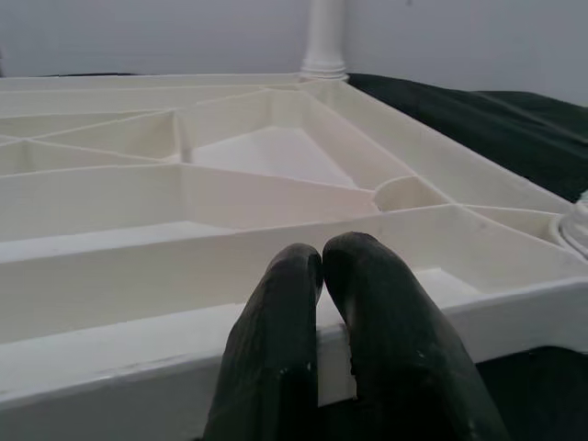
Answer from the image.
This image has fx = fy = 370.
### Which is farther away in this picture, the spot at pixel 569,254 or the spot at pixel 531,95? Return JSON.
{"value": "spot at pixel 531,95"}

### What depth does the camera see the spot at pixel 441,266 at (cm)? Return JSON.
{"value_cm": 16.3}

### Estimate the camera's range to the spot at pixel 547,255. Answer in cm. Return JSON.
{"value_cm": 13.7}

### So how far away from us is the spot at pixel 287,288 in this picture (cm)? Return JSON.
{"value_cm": 7.1}

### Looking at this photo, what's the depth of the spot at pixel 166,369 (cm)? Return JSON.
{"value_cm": 8.0}

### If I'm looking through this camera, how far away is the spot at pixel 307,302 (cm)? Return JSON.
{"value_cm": 6.8}

